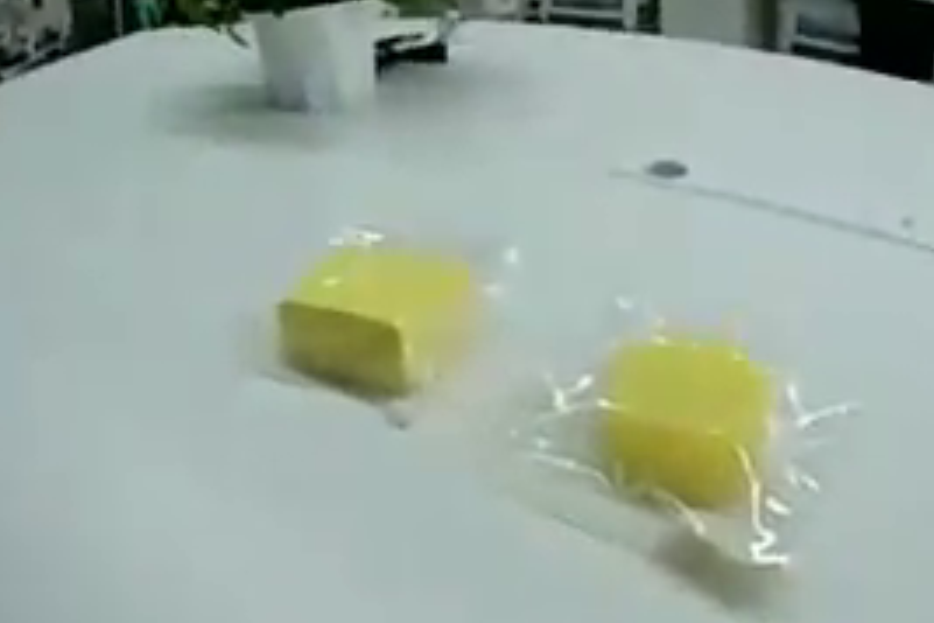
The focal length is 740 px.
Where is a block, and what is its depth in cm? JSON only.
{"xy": [379, 316], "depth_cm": 38.0}
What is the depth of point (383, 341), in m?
0.384
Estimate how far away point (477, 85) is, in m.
0.899
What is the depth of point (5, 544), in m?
0.319
